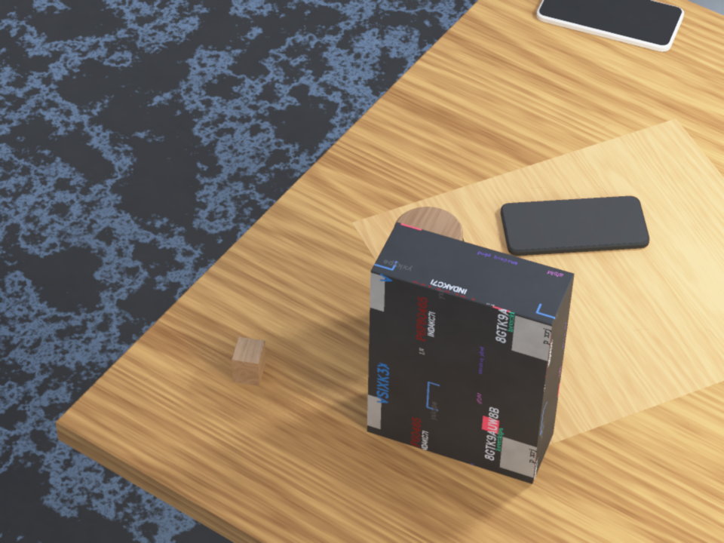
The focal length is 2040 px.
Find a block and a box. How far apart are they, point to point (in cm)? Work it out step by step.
Block: pixel (248, 361), depth ≈ 185.7 cm
Box: pixel (466, 351), depth ≈ 171.2 cm
Gap across the image ≈ 19.2 cm
Depth gap = 185.7 - 171.2 = 14.5 cm
Total distance = sqrt(gap across the image^2 + depth gap^2) = sqrt(19.2^2 + 14.5^2) = 24.1 cm
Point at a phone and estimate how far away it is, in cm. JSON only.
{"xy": [617, 19], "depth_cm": 222.4}
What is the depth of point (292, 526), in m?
1.774
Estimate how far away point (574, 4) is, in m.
2.240
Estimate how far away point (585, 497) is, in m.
1.799
